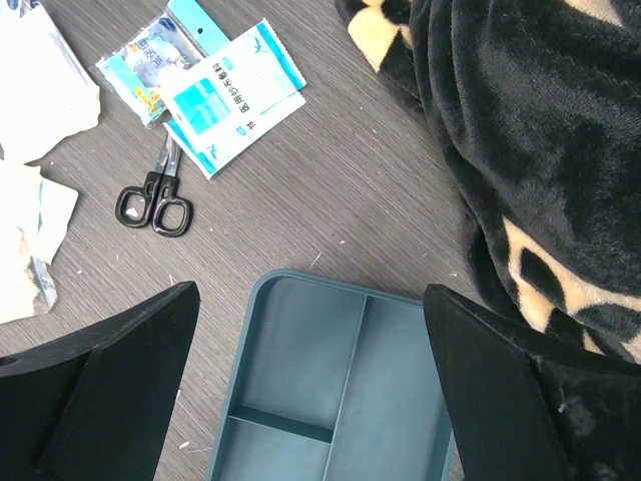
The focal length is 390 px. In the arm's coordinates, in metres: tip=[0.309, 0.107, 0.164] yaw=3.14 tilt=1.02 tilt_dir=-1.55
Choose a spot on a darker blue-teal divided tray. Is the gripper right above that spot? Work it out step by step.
Darker blue-teal divided tray: pixel (335, 400)
Spot straight below the gripper: (319, 298)
Gap right in the picture ≈ 0.011 m
Gap up in the picture ≈ -0.075 m
Picture right, in the arm's axes = (cos(yaw), sin(yaw)) = (cos(3.14), sin(3.14)) = (-1.000, 0.002)
Picture up, in the arm's axes = (-sin(yaw), cos(yaw)) = (-0.002, -1.000)
Move = gap right × picture right + gap up × picture up = 0.011 × (-1.000, 0.002) + (-0.075) × (-0.002, -1.000) = (-0.011, 0.075) m
New position = tip + move = (0.309, 0.107) + (-0.011, 0.075) = (0.298, 0.182) m
Distance to move = √((-0.011)² + 0.075²) = 0.076 m
Lined up (within 0.02 m)? 0.076 ≥ 0.02, so no
